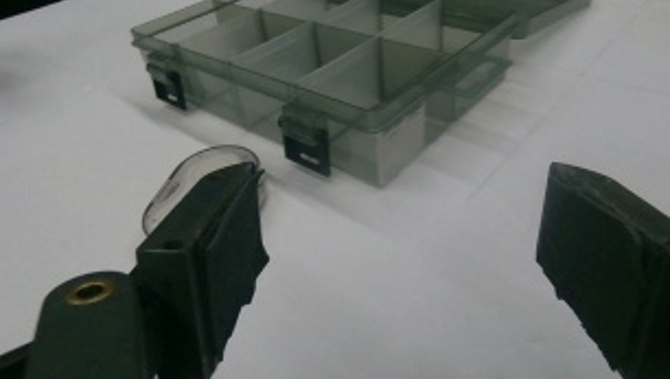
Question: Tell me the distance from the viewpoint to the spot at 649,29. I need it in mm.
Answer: 308 mm, roughly.

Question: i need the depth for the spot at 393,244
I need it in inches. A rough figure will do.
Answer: Depth: 8 in.

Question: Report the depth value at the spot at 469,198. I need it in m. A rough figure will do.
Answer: That's 0.21 m.

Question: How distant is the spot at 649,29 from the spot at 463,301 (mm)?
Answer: Roughly 265 mm in a straight line.

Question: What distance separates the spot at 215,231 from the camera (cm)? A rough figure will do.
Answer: Depth: 8 cm.

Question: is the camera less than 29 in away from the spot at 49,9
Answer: yes

